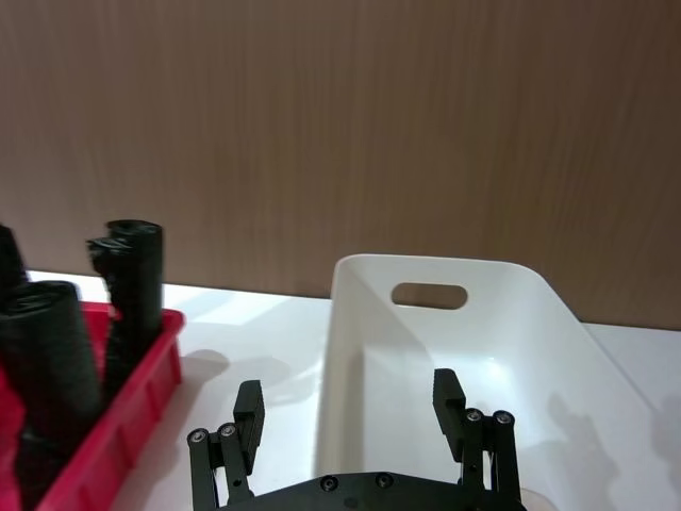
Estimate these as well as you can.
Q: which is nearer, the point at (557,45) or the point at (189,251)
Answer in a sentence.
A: The closer one is the point at (557,45).
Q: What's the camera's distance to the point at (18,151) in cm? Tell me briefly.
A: Maybe 51.8 cm.
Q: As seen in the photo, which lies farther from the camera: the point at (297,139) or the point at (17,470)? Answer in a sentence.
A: That's the point at (297,139).
